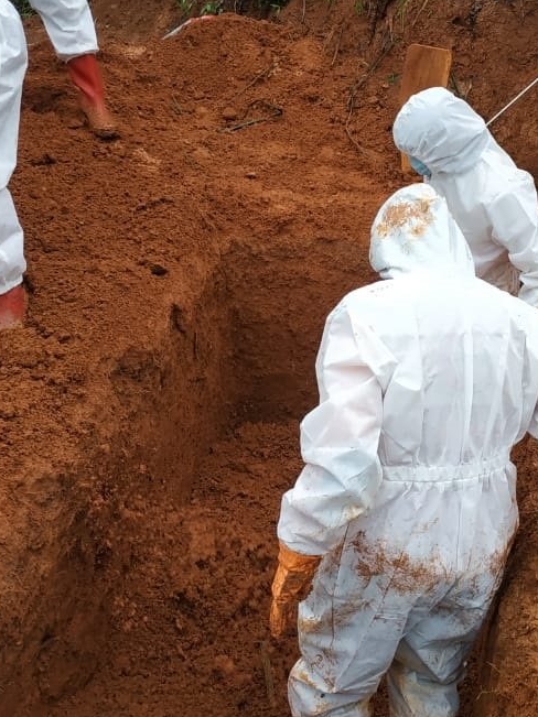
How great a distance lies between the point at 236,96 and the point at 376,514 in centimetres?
384

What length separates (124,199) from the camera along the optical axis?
13.9 feet

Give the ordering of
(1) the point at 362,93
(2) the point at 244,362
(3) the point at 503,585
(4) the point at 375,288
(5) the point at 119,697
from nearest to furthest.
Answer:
(4) the point at 375,288 → (3) the point at 503,585 → (5) the point at 119,697 → (2) the point at 244,362 → (1) the point at 362,93

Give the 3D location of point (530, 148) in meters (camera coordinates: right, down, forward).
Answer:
(1.43, -1.15, 5.16)

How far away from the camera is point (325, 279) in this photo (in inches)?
170

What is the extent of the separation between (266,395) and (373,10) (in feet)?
9.42

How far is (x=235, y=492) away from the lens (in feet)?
13.1

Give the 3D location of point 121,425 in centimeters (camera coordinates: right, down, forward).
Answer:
(-49, 22, 334)

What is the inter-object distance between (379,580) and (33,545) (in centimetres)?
108

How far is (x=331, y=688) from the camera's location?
103 inches

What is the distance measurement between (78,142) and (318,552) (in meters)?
2.96

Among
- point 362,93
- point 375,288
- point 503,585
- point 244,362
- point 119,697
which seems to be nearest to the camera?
point 375,288

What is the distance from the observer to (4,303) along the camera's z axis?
11.2 feet

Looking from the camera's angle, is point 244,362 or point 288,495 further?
point 244,362

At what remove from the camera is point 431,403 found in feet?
7.20

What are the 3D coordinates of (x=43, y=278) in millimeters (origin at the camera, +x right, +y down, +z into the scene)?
(-839, -305, 3688)

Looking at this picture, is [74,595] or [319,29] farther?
[319,29]

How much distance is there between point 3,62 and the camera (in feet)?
10.8

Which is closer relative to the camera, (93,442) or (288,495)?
(288,495)

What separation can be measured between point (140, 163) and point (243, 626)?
7.21 ft

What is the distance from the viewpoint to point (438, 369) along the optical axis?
2.16m

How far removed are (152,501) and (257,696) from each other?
76 cm

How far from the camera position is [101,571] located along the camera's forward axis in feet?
10.8
